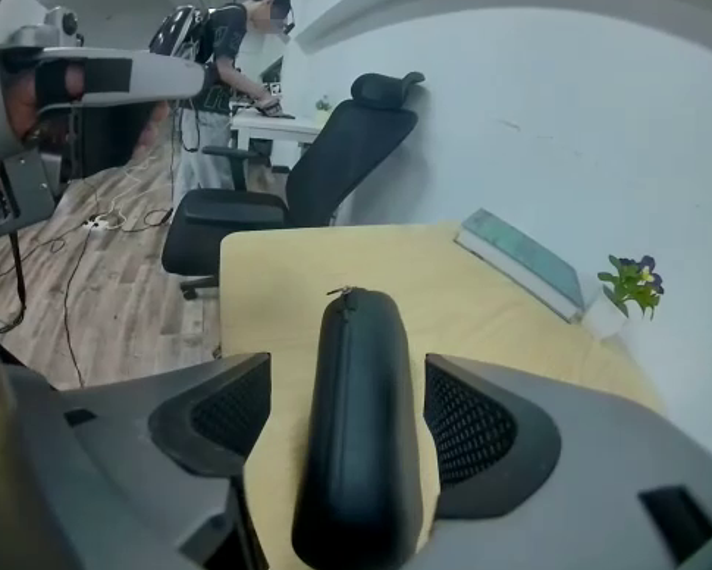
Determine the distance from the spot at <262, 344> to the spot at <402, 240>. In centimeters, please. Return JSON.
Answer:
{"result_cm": 25.0}
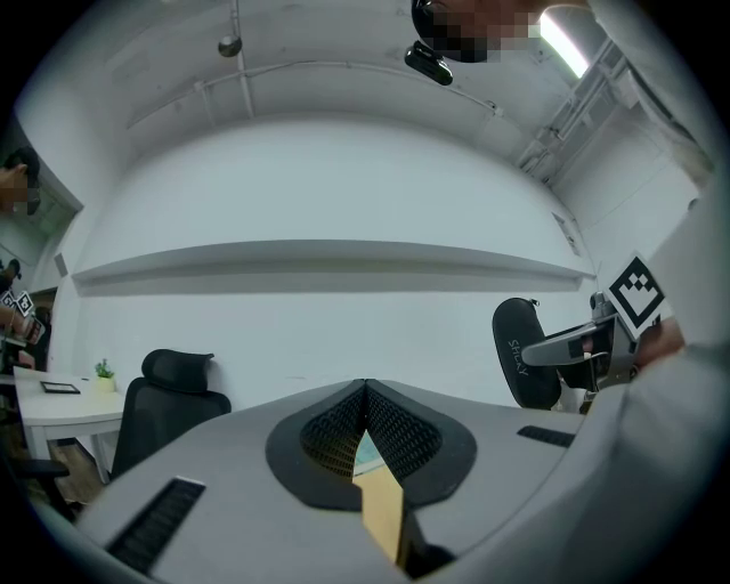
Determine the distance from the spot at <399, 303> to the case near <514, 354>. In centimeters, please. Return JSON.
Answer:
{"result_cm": 57.2}
